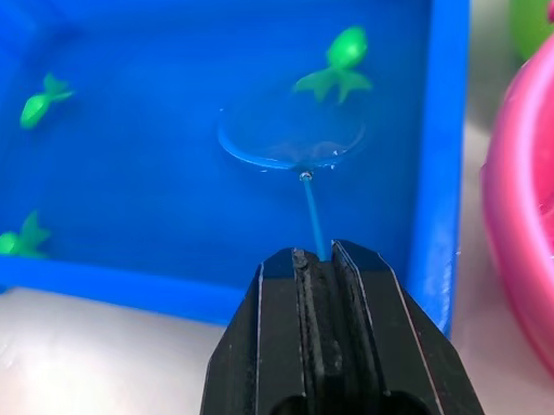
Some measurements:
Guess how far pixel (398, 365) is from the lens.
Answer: From where the picture was taken, pixel (398, 365) is about 57 millimetres away.
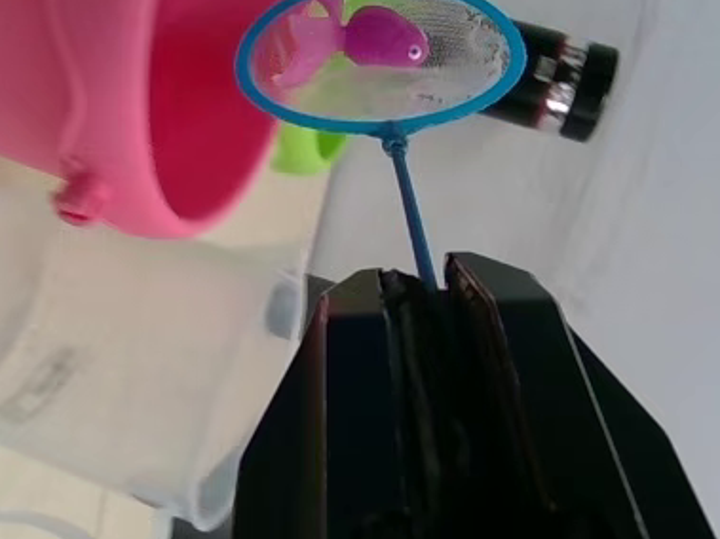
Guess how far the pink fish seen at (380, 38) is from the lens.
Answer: From where the picture was taken, the pink fish seen at (380, 38) is about 186 millimetres away.
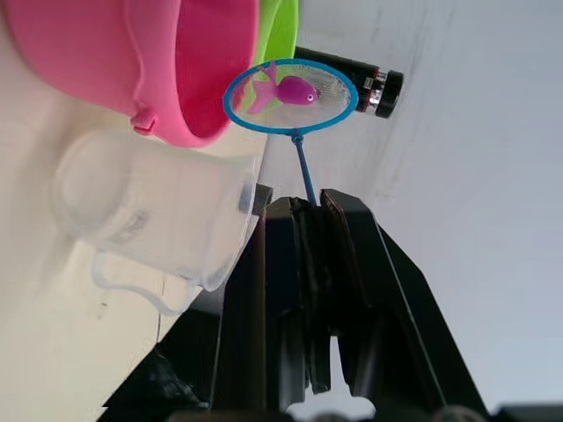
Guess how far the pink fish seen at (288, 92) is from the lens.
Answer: From where the picture was taken, the pink fish seen at (288, 92) is about 194 millimetres away.
